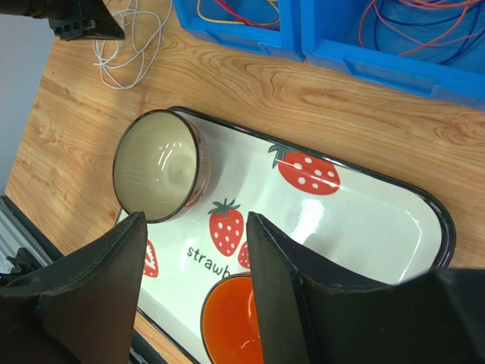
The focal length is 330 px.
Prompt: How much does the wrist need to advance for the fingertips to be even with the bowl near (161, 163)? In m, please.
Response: 0.203 m along the approach axis.

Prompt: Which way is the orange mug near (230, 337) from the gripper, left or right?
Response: Right!

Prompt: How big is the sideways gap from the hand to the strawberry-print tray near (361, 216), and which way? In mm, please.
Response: I'd say 151 mm right.

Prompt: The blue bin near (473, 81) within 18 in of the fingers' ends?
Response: Yes

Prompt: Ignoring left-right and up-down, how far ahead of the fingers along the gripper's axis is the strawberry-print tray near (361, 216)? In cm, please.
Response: The strawberry-print tray near (361, 216): 8.2 cm.

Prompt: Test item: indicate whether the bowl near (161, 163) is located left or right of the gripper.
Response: Looks like left.

